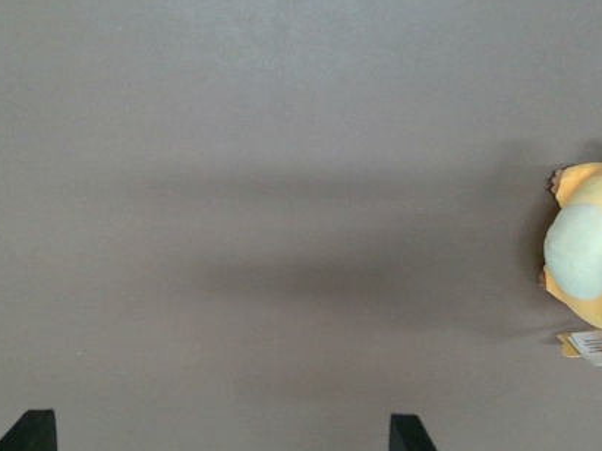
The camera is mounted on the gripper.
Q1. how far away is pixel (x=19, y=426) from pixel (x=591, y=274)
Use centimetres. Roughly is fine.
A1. 51cm

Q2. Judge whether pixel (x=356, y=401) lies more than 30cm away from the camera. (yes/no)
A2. Yes

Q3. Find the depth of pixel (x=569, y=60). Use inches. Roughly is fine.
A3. 21in

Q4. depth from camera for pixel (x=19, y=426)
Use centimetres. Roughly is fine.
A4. 13cm

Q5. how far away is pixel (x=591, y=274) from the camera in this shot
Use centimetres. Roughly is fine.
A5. 53cm

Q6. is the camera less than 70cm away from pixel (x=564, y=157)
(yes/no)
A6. Yes

